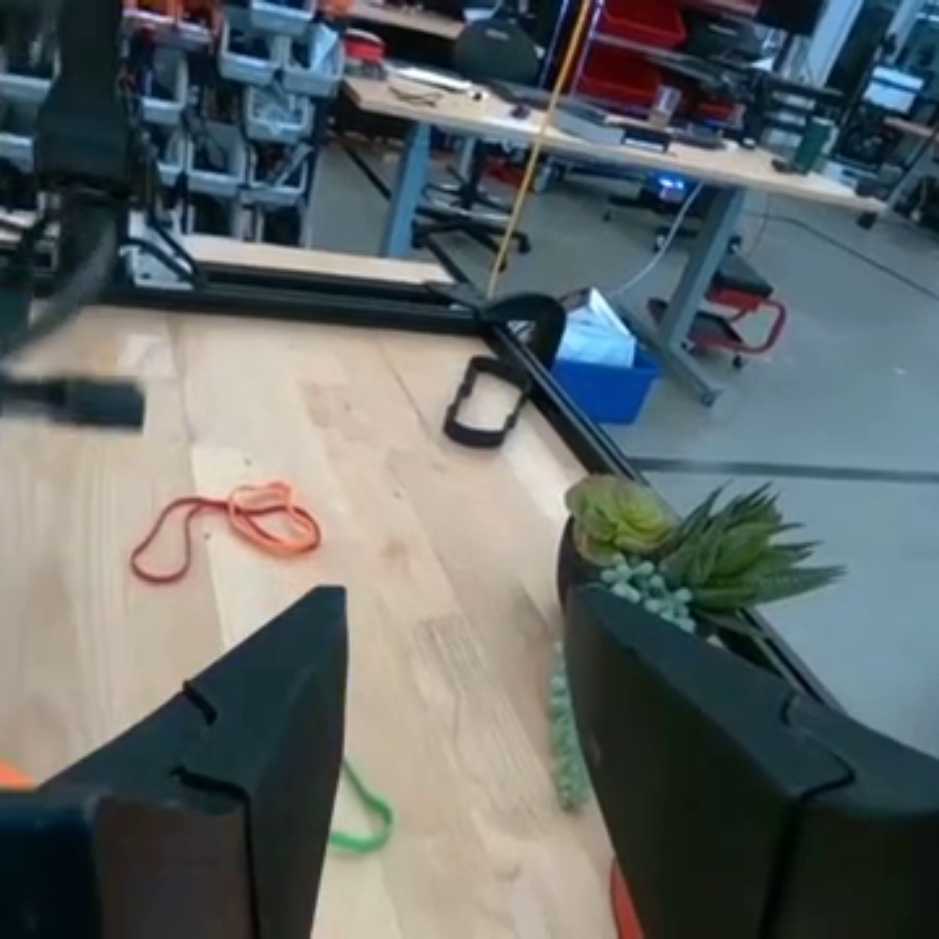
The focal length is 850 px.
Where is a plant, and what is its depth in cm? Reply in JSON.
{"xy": [619, 517], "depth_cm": 45.4}
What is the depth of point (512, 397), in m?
0.707
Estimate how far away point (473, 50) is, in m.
3.073
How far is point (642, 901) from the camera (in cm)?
8.4
